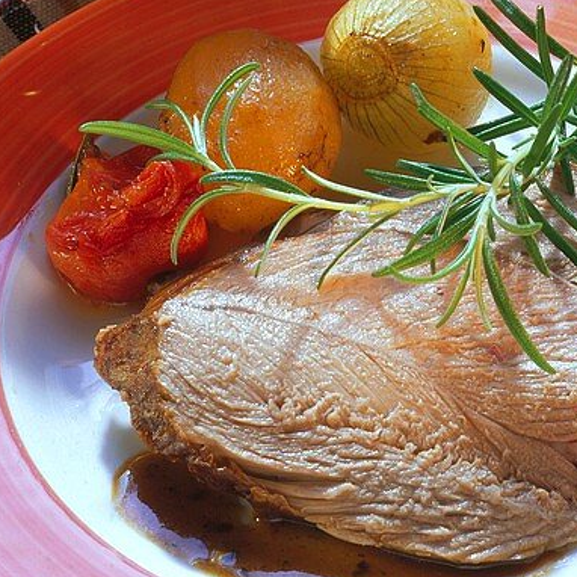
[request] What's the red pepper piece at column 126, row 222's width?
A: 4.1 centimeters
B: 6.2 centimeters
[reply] A
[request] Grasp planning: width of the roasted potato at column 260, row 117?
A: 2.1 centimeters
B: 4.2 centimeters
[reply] B
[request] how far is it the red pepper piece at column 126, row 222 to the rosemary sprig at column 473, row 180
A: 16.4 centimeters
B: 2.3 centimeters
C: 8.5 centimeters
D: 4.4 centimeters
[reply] C
